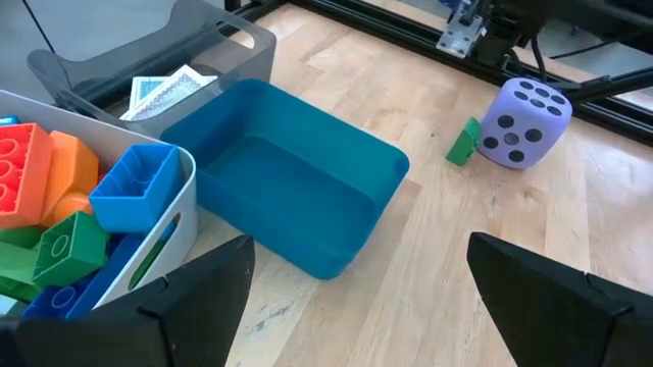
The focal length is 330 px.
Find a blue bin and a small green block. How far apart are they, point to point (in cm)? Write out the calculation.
Blue bin: pixel (296, 204), depth ~ 32.6 cm
Small green block: pixel (464, 143), depth ~ 38.4 cm
Gap across the image ~ 20.2 cm
Depth gap = 38.4 - 32.6 = 5.8 cm
Total distance = sqrt(gap across the image**2 + depth gap**2) = sqrt(20.2**2 + 5.8**2) = 21.0 cm
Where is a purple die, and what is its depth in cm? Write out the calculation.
Position in the image: (522, 121)
Edge pixels: (499, 164), (547, 85)
Size in pixels = sqrt((547 - 499)**2 + (164 - 85)**2) = 92 px
Actual size ~ 10.5 cm
Distance = focal length * actual size / size in pixels = 330 * 10.5 / 92 = 37.7 cm
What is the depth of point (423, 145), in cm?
41.3
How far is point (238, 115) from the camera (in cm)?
34.7
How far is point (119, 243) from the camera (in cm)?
20.9
